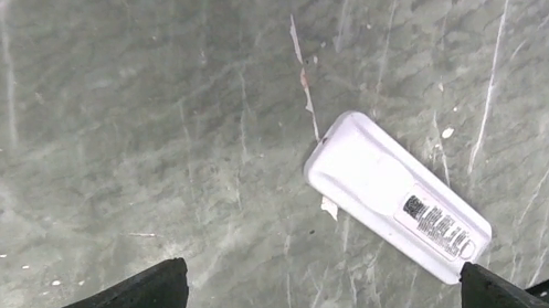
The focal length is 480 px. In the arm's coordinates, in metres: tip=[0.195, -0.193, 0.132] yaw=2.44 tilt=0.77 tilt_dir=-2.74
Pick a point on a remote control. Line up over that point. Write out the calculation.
Remote control: at (397, 196)
Where the gripper would land: (238, 201)
Gap right in the image ≈ 0.084 m
Gap up in the image ≈ 0.001 m
Image right, in the arm's axes = (cos(yaw), sin(yaw)) = (cos(2.44), sin(2.44)) = (-0.764, 0.645)
Image up, in the arm's axes = (-sin(yaw), cos(yaw)) = (-0.645, -0.764)
Move = gap right * image right + gap up * image up = 0.084 * (-0.764, 0.645) + 0.001 * (-0.645, -0.764) = (-0.065, 0.053) m
New position = tip + move = (0.195, -0.193) + (-0.065, 0.053) = (0.130, -0.140) m
Distance to move = sqrt((-0.065)^2 + 0.053^2) = 0.084 m
Lined up to begin with (within 0.02 m)? 0.084 >= 0.02, so no
